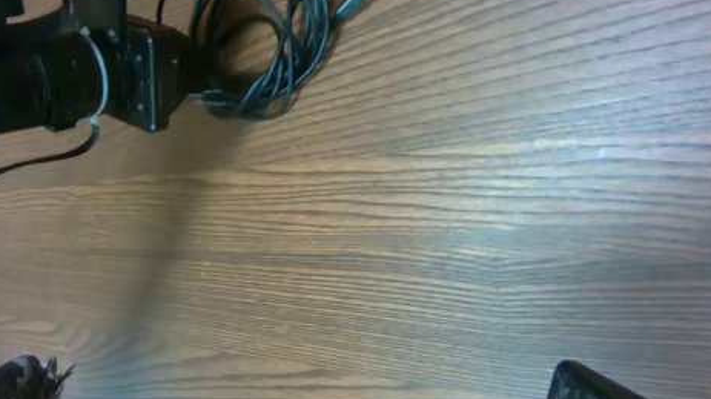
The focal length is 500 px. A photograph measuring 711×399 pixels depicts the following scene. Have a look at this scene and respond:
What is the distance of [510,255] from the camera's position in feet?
1.073

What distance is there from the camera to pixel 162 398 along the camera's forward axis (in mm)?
475

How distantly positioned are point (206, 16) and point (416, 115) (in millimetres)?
223

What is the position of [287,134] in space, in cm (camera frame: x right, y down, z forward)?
(-5.5, -5.3, 40.2)

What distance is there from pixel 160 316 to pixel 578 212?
379mm

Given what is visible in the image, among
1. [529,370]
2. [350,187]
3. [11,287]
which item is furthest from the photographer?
[11,287]

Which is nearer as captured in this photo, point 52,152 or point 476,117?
point 476,117

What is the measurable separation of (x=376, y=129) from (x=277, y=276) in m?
0.147

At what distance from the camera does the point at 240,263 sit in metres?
0.427

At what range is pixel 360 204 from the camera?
37.4 cm

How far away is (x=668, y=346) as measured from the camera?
0.291 m

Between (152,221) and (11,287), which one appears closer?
(152,221)

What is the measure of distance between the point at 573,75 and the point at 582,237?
0.096m

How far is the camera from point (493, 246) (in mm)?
332

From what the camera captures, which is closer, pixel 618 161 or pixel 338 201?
pixel 618 161

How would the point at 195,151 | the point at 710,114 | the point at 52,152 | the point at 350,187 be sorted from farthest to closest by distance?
the point at 52,152
the point at 195,151
the point at 350,187
the point at 710,114

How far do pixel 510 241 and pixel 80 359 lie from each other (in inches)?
19.07

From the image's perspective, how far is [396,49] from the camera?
35.9cm

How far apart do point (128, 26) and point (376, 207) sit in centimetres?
20.8

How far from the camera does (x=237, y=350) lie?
43.1 cm

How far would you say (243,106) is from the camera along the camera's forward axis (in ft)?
1.355

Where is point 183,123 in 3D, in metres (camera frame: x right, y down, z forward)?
(-0.162, -0.071, 0.455)

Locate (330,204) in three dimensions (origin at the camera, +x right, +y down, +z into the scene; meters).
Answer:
(-0.020, 0.004, 0.385)
